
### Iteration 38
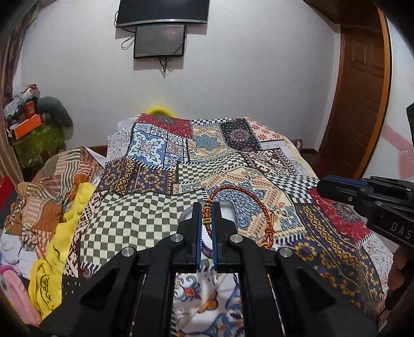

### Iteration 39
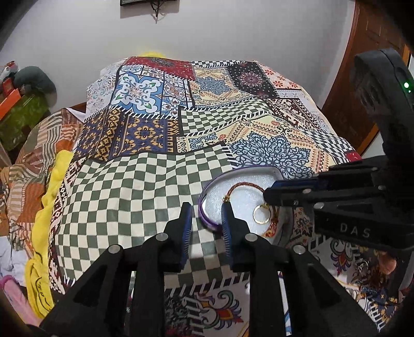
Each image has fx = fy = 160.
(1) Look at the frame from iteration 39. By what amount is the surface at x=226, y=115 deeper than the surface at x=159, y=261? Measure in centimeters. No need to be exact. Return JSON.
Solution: {"estimate_cm": 27}
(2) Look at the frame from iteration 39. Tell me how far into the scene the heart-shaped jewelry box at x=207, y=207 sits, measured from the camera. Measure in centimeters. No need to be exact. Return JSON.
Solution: {"estimate_cm": 15}
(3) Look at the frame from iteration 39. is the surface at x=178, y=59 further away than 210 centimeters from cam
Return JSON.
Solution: {"estimate": false}
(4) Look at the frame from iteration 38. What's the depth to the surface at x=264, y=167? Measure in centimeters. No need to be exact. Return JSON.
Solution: {"estimate_cm": 47}
